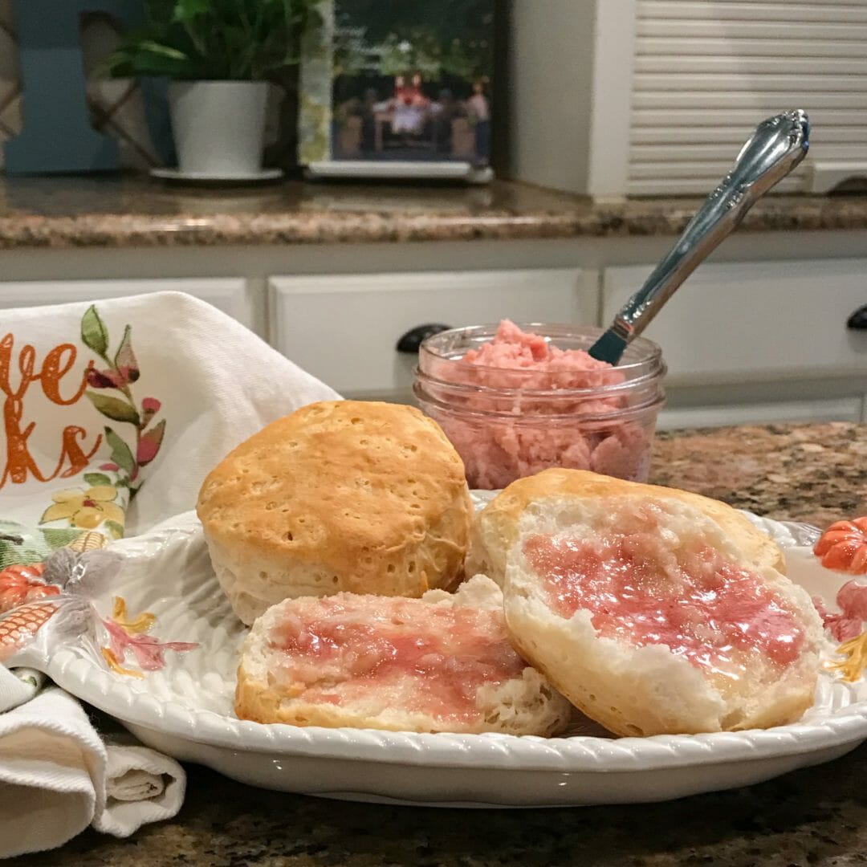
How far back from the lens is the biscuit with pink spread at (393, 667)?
38.9 cm

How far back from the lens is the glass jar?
54.2 cm

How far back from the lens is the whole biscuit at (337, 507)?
45.3 cm

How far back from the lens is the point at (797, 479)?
58.3 cm

